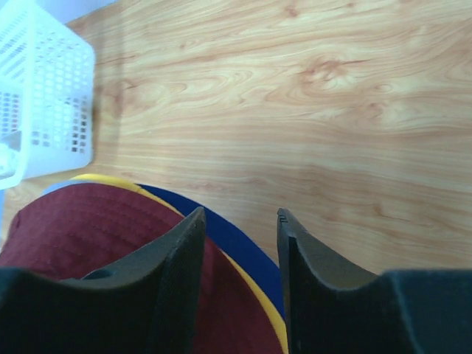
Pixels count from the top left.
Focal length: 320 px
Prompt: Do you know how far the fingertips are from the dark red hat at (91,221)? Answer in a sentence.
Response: The dark red hat at (91,221) lies roughly 2.8 inches from the fingertips.

